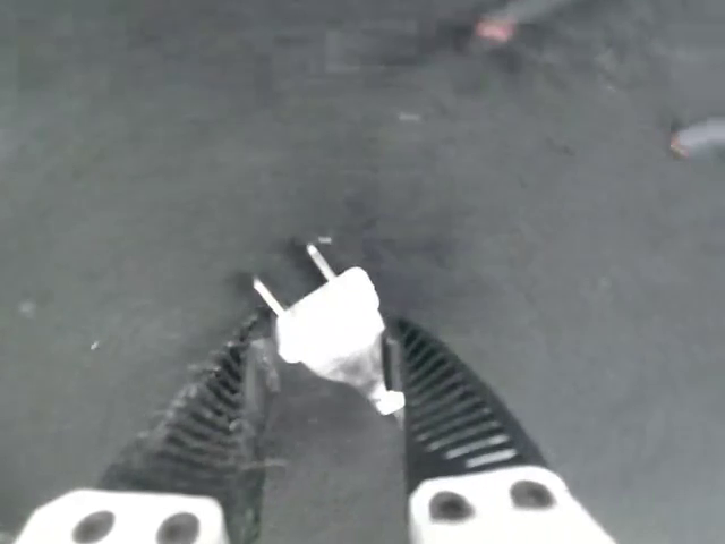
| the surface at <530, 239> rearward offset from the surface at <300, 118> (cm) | 2.5 |
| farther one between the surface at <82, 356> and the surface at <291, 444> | surface at <291, 444> |
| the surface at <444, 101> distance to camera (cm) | 10.5 |
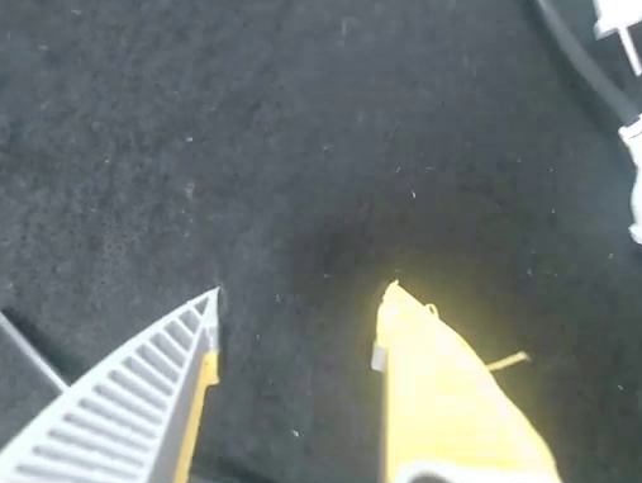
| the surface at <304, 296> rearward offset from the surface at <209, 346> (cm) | 5.9 |
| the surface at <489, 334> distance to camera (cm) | 18.1 |
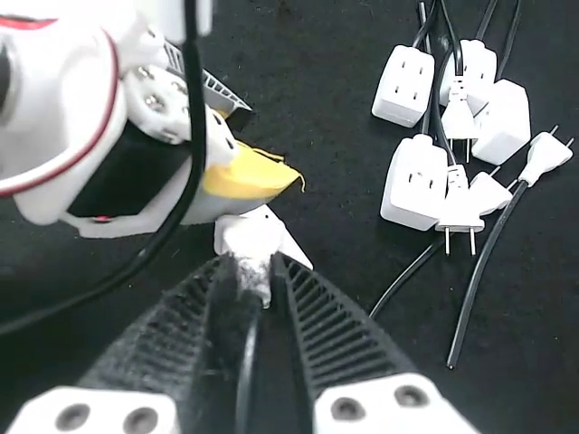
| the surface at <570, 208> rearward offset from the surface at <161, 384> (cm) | 17.7 |
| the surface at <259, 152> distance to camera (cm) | 23.8 |
